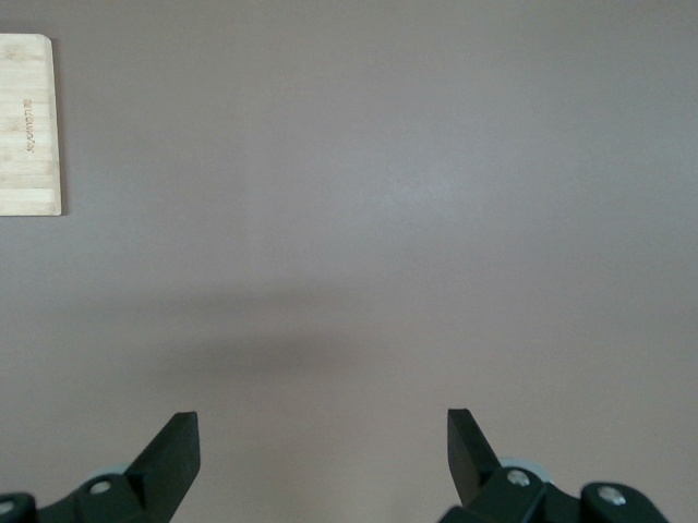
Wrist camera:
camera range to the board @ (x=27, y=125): 57.0 cm
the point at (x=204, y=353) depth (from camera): 60.9 cm
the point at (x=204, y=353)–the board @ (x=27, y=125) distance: 39.4 cm
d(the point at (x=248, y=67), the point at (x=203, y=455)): 56.3 cm
